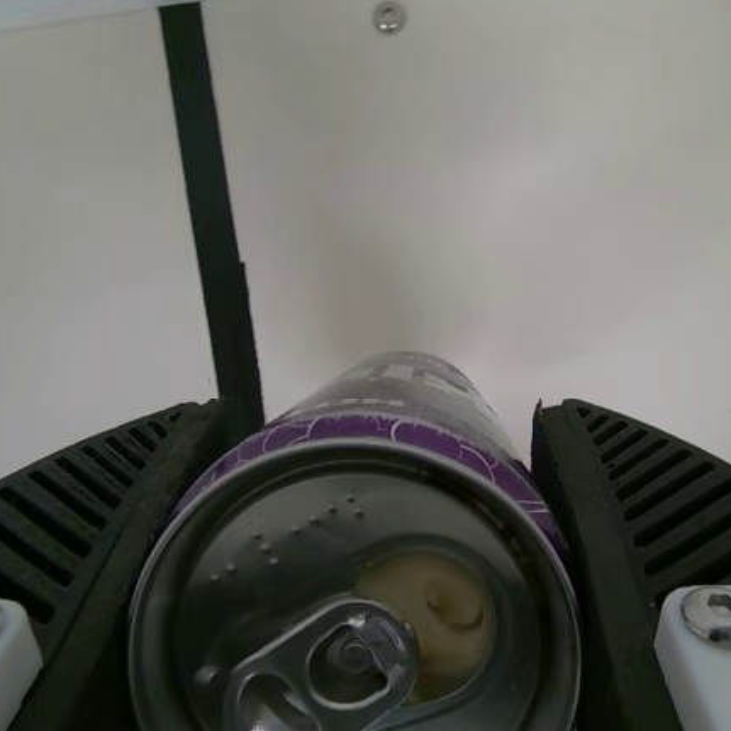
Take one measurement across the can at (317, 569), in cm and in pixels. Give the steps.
Physical size ≈ 5.0 cm
Edges: (145, 569), (562, 569)
Size in pixels = 562 - 145 = 417 px
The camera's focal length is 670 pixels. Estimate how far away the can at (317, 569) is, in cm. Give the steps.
Distance = focal length × physical size / size in pixels = 670 × 5.0 / 417 = 8.0 cm
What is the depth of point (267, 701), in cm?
7.6
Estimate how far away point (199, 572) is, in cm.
8.1
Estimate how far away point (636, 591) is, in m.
0.073
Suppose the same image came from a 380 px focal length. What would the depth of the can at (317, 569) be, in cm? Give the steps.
Distance = focal length × physical size / size in pixels = 380 × 5.0 / 417 = 4.6 cm
